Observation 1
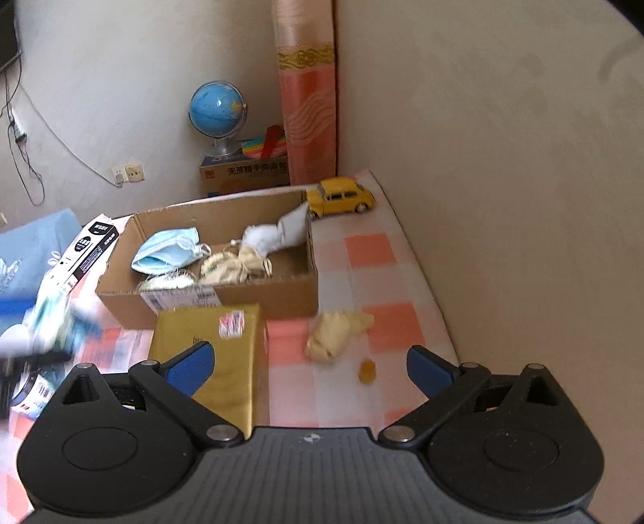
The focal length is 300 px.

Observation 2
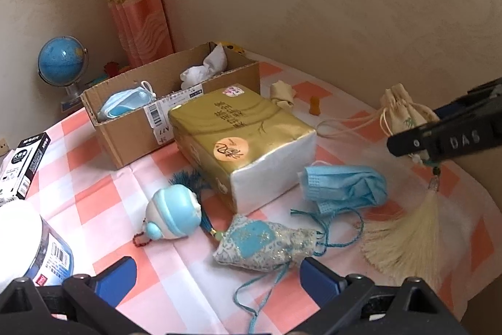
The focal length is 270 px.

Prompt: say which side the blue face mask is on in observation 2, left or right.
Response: Right.

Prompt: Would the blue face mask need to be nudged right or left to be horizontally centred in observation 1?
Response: Right.

